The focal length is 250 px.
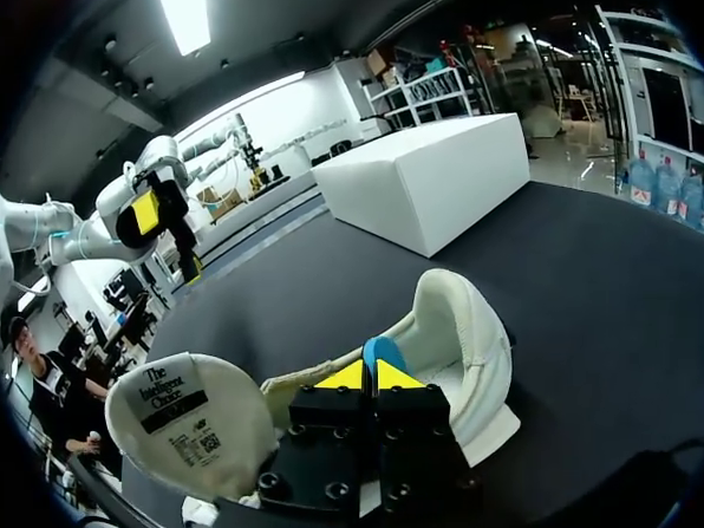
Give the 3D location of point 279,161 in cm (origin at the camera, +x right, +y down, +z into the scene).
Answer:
(-120.8, -167.7, 370.5)

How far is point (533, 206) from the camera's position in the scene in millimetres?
314

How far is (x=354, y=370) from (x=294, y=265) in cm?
41.9

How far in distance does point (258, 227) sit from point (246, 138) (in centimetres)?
64.2

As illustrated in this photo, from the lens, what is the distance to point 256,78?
3387 millimetres

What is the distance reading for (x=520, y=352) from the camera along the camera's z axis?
161 mm

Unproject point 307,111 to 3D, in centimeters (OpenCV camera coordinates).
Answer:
(-87.9, -285.3, 398.2)

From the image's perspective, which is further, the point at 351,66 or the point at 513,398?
the point at 351,66

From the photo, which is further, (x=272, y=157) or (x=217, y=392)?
(x=272, y=157)

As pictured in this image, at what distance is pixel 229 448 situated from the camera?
3.52 inches

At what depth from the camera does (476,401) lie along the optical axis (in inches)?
3.03

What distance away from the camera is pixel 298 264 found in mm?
497

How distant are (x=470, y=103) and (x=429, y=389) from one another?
3465mm

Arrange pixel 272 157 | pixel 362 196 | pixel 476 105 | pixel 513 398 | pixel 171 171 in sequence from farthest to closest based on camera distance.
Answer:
1. pixel 272 157
2. pixel 476 105
3. pixel 362 196
4. pixel 171 171
5. pixel 513 398

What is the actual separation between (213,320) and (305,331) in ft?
0.940

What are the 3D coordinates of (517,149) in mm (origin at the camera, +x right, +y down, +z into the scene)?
(290, -208, 334)

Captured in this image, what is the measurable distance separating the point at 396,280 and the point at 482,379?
0.237 metres

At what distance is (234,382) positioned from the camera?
95mm

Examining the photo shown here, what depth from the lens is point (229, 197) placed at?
3845 millimetres

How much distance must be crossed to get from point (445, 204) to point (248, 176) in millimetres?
4220

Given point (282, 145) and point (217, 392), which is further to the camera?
point (282, 145)

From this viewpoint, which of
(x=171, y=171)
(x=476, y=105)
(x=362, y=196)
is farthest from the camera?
(x=476, y=105)

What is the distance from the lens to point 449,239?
32.5cm
